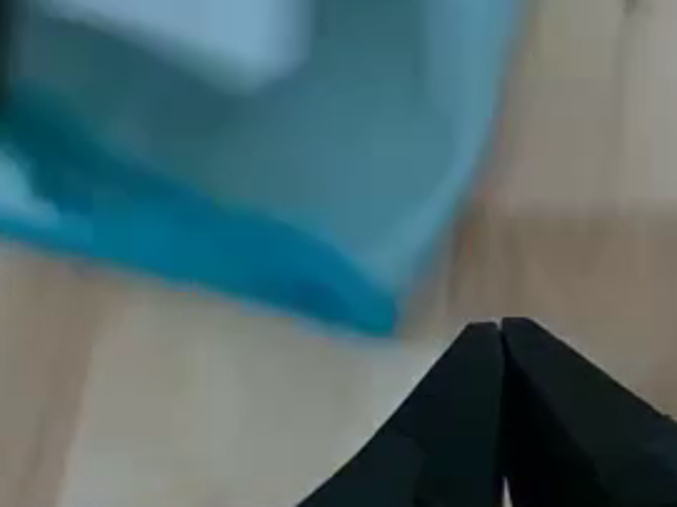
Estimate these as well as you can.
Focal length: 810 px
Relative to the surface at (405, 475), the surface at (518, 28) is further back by 10.4 cm.
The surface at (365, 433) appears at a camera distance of 15.9 cm.
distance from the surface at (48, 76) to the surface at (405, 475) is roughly 12.7 cm
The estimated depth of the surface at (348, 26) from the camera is 17.6 cm.
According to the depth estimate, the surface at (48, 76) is 16.2 cm from the camera.
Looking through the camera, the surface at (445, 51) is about 16.4 cm away.
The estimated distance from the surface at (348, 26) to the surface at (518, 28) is 3.7 cm.
